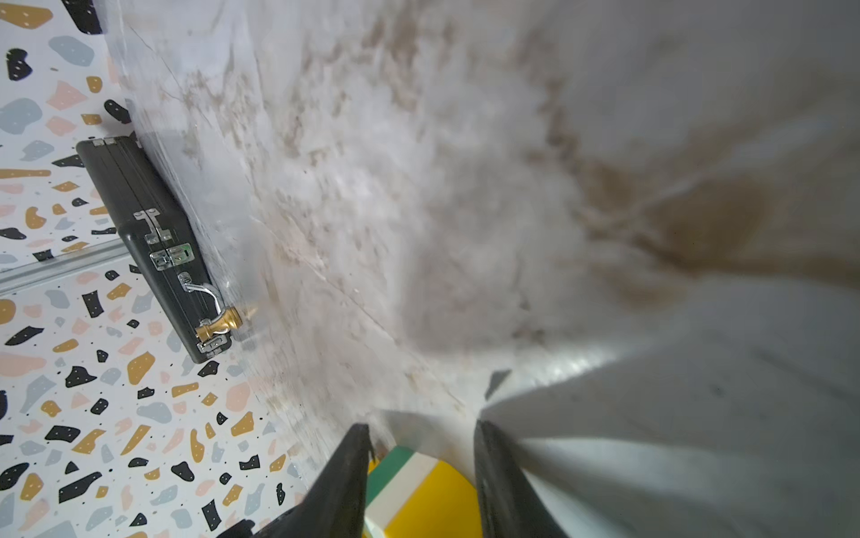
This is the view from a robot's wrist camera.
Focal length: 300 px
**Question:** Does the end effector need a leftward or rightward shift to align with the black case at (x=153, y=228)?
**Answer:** left

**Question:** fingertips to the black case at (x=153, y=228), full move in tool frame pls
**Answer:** left: 32.1 cm, down: 3.3 cm, forward: 27.1 cm

